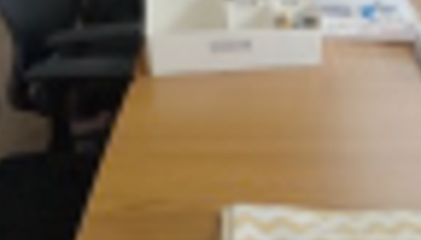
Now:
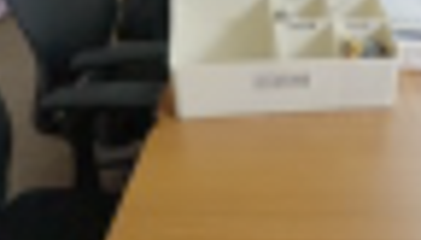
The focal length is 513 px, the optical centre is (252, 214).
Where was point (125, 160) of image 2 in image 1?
[93, 130]
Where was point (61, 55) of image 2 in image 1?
[35, 35]
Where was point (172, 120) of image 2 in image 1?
[146, 77]
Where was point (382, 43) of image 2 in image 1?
[309, 18]
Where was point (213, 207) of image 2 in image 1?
[181, 135]
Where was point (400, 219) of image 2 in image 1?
[319, 140]
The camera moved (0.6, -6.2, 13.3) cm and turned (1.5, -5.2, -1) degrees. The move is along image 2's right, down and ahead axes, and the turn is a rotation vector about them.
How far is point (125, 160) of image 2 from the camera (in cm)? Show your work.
Same point in image 1: (93, 130)
Lens distortion: too large to triangulate
Depth by eye ≈ 135.0 cm
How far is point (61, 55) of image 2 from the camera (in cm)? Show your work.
Same point in image 1: (35, 35)
Lens distortion: too large to triangulate
Depth by eye ≈ 113.4 cm
